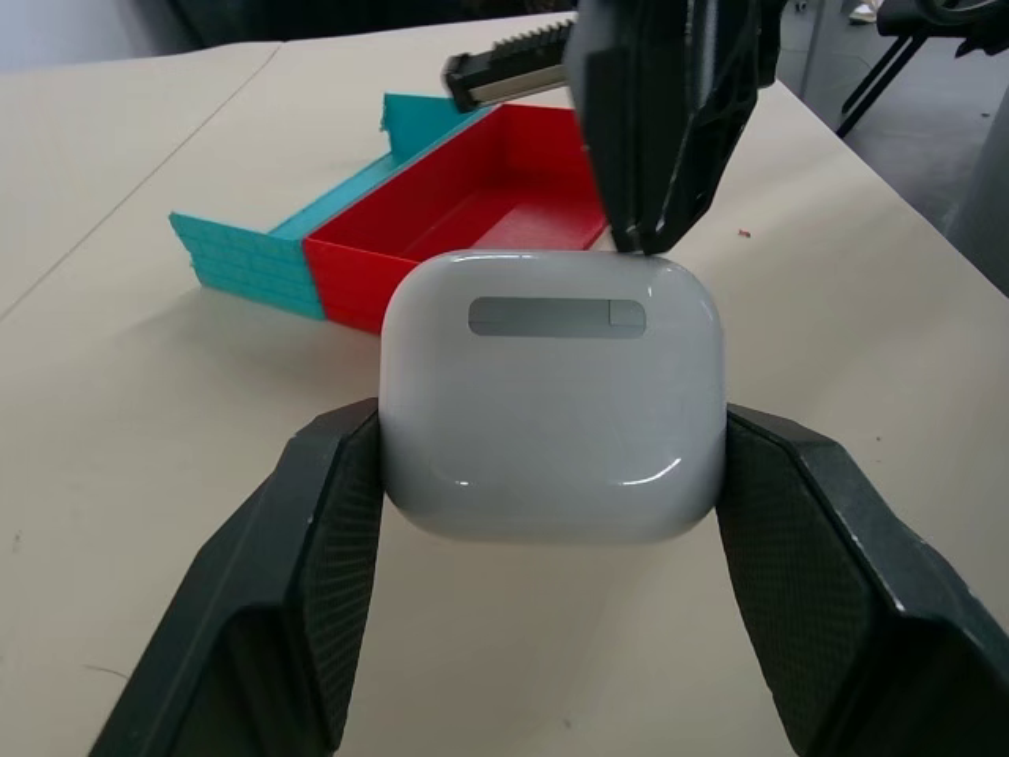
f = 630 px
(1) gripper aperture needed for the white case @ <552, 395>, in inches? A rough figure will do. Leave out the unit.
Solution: 2
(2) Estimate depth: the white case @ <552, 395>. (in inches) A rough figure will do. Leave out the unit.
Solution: 4
